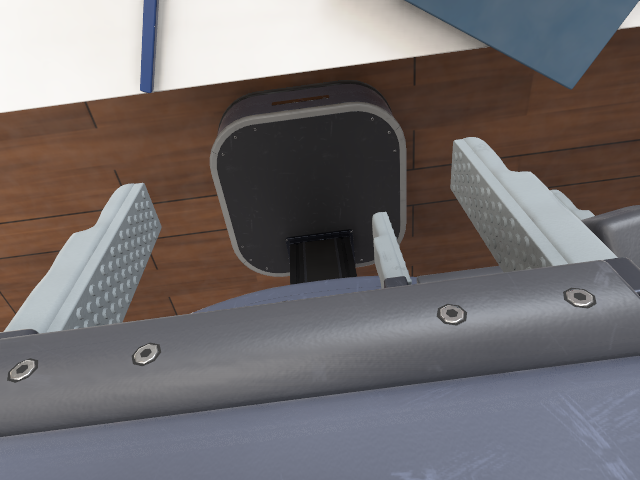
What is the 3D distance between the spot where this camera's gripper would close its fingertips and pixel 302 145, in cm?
90.1

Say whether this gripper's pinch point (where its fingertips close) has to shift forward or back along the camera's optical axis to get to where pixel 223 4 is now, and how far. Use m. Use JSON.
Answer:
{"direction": "forward", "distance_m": 0.267}

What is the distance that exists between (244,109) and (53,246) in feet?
2.874

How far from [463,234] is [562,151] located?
39.7cm

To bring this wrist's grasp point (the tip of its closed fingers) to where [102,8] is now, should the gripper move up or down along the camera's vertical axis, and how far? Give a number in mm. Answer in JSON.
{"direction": "up", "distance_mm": 203}

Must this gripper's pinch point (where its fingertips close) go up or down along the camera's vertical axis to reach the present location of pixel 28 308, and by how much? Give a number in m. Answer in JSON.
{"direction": "down", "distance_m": 0.037}

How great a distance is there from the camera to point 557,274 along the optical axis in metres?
0.076

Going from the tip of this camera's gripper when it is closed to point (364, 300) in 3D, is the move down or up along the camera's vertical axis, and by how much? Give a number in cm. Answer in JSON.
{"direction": "down", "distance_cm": 3.1}

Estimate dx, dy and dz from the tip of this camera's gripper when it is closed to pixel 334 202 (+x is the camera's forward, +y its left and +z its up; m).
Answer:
(0.973, -0.044, 0.076)

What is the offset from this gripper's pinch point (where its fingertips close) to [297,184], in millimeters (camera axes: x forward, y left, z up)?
(936, 49, 118)

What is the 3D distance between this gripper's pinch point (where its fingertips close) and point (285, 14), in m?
0.343

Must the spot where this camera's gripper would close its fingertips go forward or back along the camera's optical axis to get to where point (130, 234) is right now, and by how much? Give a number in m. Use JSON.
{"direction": "back", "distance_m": 0.023}

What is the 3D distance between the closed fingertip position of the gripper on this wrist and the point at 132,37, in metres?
0.379

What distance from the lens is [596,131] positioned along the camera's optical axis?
4.391ft

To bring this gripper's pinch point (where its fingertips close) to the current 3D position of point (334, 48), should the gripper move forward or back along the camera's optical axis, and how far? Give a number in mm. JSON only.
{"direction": "forward", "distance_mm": 296}

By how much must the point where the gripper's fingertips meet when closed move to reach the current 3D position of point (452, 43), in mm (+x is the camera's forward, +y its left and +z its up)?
(300, -146, 186)

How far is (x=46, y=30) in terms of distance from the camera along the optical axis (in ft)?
1.420

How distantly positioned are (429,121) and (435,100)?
62 mm

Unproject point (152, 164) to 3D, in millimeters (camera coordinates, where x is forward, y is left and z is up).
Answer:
(1313, 499, 225)

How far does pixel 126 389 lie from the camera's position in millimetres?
67
